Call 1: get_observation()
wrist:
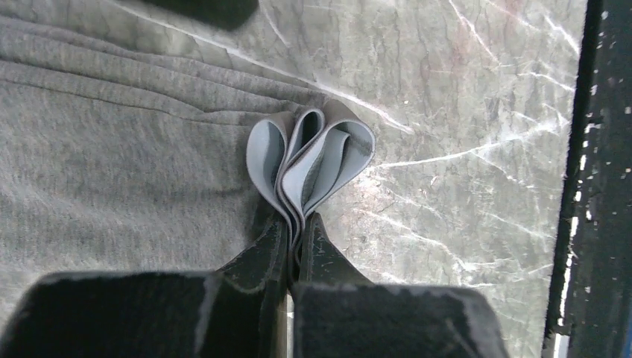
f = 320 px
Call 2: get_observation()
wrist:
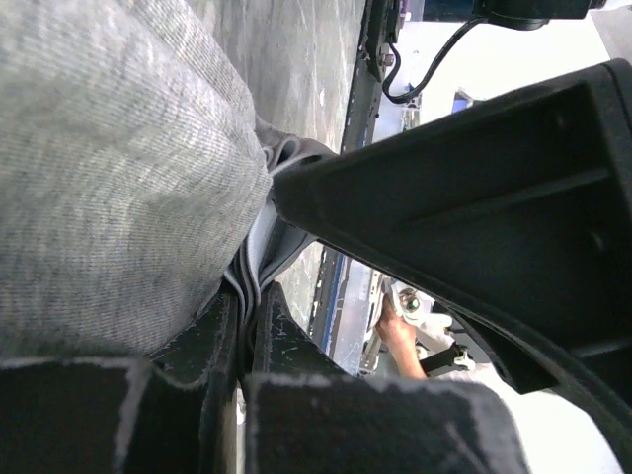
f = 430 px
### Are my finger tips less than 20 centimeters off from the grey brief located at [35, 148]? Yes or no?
yes

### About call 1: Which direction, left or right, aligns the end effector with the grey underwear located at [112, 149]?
That's left.

